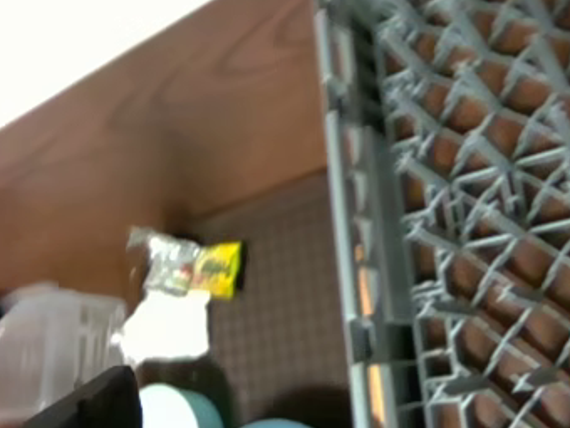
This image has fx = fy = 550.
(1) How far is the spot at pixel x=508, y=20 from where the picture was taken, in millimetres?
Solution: roughly 432 millimetres
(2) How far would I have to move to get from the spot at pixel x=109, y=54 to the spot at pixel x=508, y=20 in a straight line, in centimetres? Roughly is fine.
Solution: roughly 58 centimetres
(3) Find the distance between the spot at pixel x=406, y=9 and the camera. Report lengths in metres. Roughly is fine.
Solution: roughly 0.49 metres
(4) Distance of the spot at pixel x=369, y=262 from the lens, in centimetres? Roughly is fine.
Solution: roughly 41 centimetres
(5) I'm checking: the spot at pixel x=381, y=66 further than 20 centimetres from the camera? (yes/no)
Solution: yes
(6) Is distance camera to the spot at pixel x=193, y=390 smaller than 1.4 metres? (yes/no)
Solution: yes
